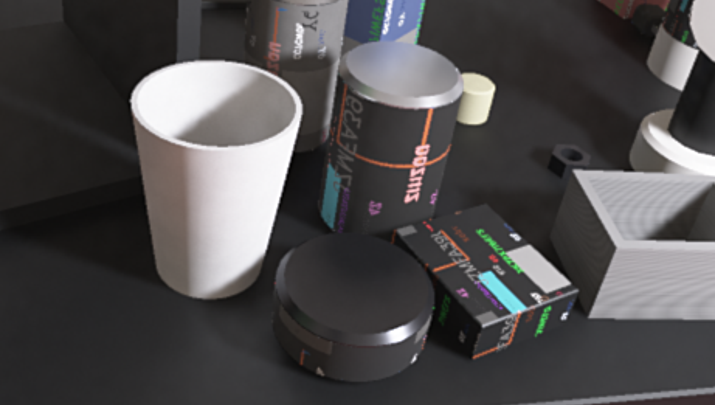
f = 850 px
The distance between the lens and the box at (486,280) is forty-eight centimetres.
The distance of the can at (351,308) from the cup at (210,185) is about ten centimetres.
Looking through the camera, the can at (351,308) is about forty-four centimetres away.
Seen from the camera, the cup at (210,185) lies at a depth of forty-two centimetres.
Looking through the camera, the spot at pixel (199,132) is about forty-eight centimetres away.
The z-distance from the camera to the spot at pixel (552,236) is fifty-six centimetres.
